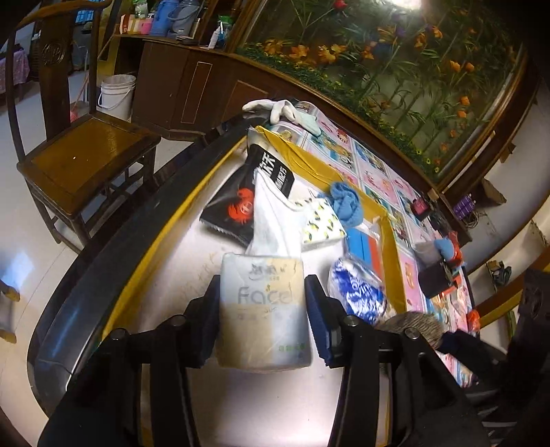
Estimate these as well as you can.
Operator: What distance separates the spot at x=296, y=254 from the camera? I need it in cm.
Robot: 15.4 cm
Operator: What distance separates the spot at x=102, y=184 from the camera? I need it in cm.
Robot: 43.8 cm
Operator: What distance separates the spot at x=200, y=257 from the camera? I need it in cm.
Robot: 15.9 cm
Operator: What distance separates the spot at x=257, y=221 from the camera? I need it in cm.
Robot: 15.4 cm
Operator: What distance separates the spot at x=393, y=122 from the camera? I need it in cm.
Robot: 112.0 cm
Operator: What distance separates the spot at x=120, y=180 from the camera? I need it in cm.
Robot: 59.4 cm
